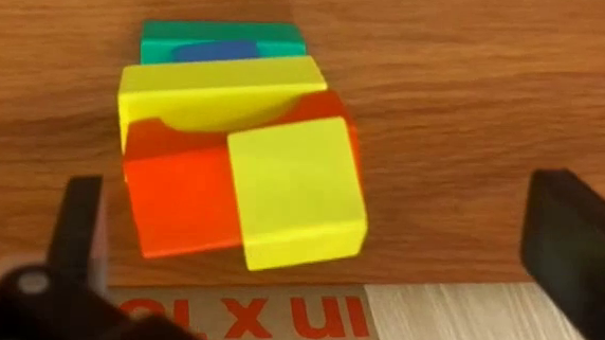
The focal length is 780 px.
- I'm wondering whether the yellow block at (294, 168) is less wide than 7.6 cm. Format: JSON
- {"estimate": true}
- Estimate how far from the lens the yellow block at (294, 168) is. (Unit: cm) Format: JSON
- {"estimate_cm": 21.3}
